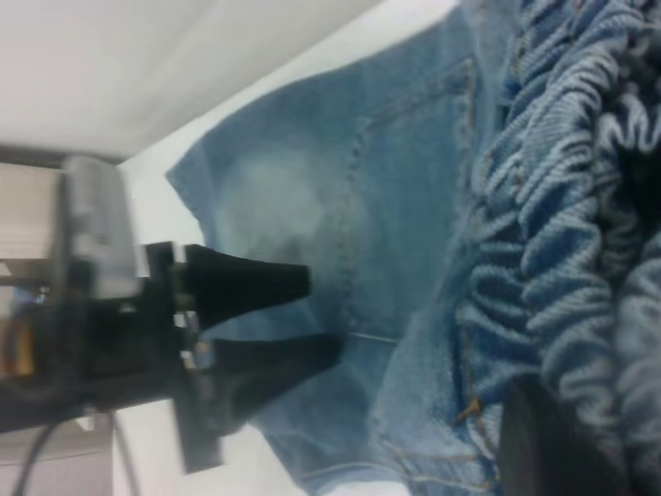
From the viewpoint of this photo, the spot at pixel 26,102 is 28.9 inches away.
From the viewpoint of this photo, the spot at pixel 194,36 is 22.4 inches away.
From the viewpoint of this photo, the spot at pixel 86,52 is 23.7 inches away.
